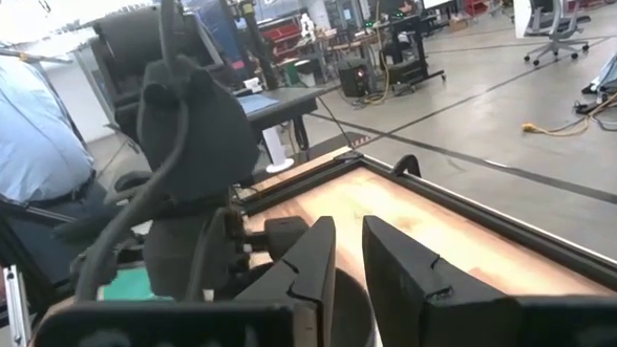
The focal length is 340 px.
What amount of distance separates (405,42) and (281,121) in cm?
434.4

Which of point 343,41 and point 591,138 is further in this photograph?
point 343,41

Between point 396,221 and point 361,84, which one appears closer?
point 396,221

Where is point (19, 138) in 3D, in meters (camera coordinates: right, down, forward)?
(-0.859, -0.103, 1.019)

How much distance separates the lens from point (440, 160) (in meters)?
2.63

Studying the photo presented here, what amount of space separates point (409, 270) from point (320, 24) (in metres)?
5.34

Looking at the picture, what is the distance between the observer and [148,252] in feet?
0.71

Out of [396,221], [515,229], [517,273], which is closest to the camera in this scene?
[517,273]

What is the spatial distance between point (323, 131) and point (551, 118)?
2267 mm

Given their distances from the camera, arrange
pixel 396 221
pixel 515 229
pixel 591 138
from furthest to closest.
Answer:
1. pixel 591 138
2. pixel 396 221
3. pixel 515 229

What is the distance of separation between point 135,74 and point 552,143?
282.1 centimetres

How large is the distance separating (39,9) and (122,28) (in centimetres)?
470.1

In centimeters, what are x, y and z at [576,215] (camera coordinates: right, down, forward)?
(134.3, 21.0, 167.1)

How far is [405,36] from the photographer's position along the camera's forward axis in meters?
4.83

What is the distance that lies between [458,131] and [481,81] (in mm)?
1536

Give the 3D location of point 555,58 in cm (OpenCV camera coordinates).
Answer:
(305.2, -142.6, 410.3)

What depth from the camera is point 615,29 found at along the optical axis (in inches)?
165.04

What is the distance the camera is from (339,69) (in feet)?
16.83

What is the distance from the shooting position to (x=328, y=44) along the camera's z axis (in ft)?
16.58

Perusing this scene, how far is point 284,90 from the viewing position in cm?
138.5

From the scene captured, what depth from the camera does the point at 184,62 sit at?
0.18 m

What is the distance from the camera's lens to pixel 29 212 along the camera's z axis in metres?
0.62

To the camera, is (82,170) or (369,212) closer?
(369,212)
